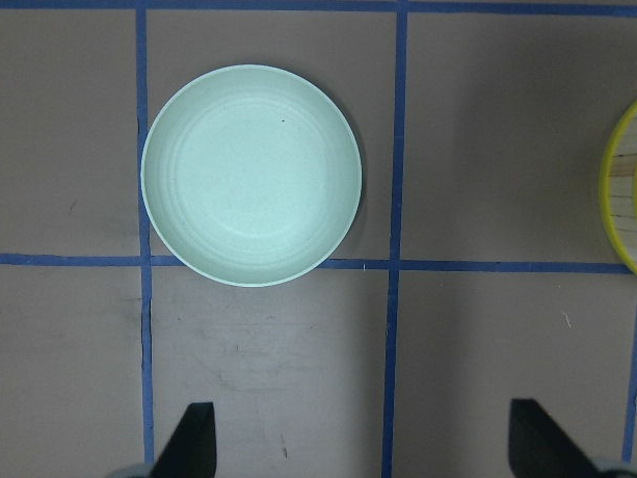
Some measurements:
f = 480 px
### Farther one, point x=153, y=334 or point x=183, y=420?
Point x=153, y=334

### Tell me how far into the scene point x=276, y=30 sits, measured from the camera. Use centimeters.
Approx. 44.4cm

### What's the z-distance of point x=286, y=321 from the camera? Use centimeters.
Approx. 47.5cm

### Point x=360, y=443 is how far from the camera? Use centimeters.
Approx. 48.6cm

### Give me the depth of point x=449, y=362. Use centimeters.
Approx. 47.4cm

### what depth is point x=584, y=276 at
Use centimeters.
Approx. 46.1cm

